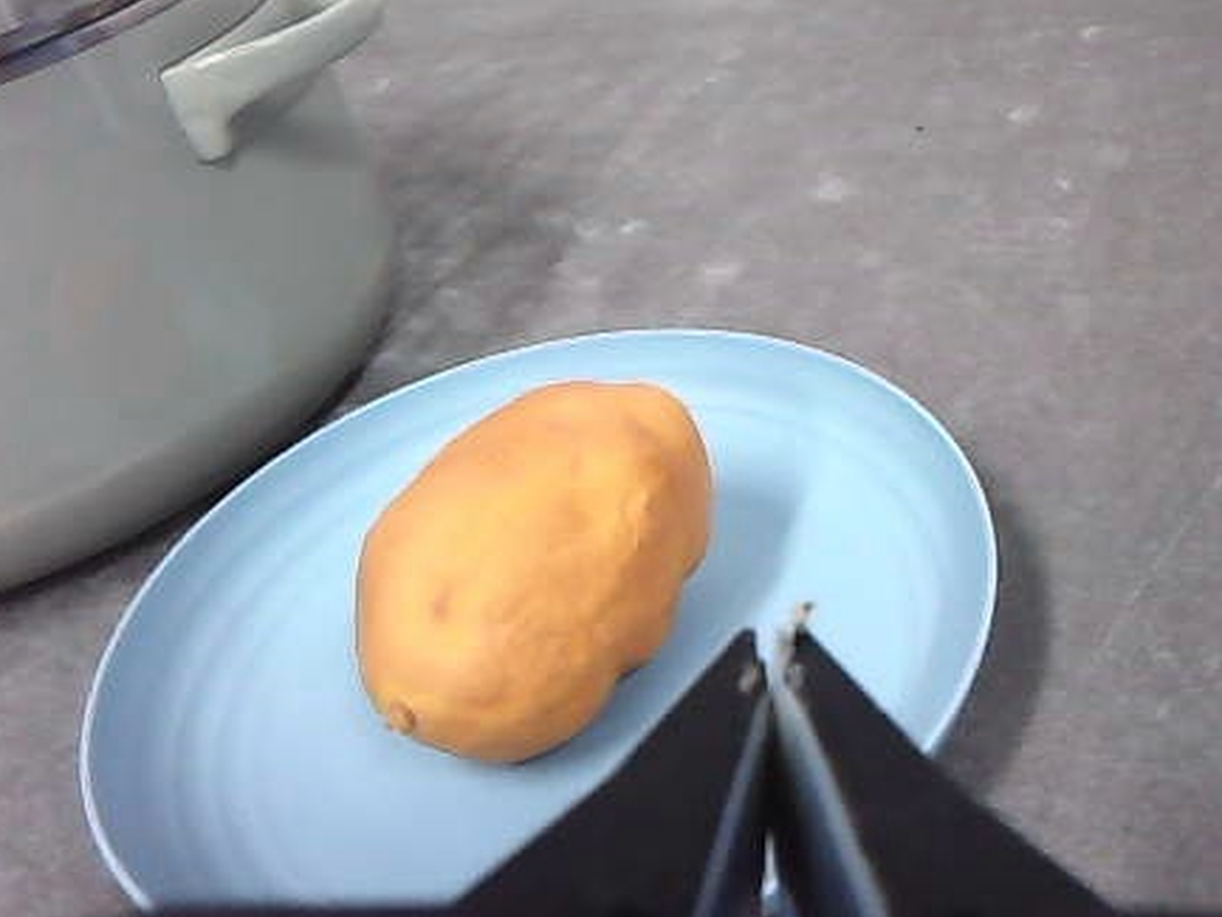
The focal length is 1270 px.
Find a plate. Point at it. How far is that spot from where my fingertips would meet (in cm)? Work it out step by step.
Where the fingertips would meet: at (772, 661), depth ≈ 13.4 cm
Plate: at (246, 780), depth ≈ 27.3 cm
Ahead = object depth - fingertip depth = 27.3 - 13.4 = 13.9 cm
Right of the fingertips ≈ -11.2 cm
Down from the fingertips ≈ 5.2 cm
Straight-line distance = √(ahead² + right² + down²) = √(13.9² + (-11.2)² + 5.2²) = 18.6 cm
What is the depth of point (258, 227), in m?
0.342
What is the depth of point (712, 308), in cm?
41.5
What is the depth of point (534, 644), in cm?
24.8
